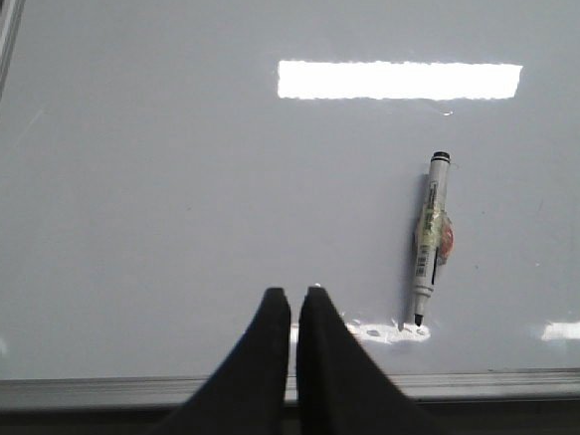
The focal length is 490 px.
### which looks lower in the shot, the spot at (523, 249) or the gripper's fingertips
the gripper's fingertips

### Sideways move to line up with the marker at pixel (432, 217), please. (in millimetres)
right by 106 mm

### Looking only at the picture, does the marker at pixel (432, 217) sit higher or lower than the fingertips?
higher

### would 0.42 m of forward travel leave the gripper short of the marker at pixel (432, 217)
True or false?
false

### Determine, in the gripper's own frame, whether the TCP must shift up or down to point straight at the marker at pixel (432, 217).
down

